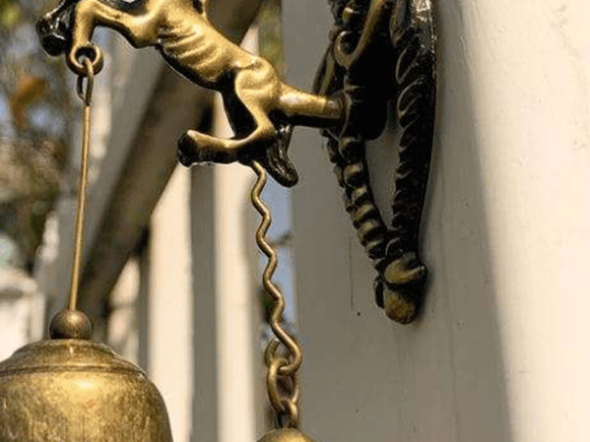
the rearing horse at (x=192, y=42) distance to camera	37.6 cm
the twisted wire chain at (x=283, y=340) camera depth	34.7 cm
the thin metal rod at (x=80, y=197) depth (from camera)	37.6 cm
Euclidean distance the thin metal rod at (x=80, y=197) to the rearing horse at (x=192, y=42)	4.3 cm
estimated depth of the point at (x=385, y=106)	37.9 cm
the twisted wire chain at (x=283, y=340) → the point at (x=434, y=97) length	6.2 cm
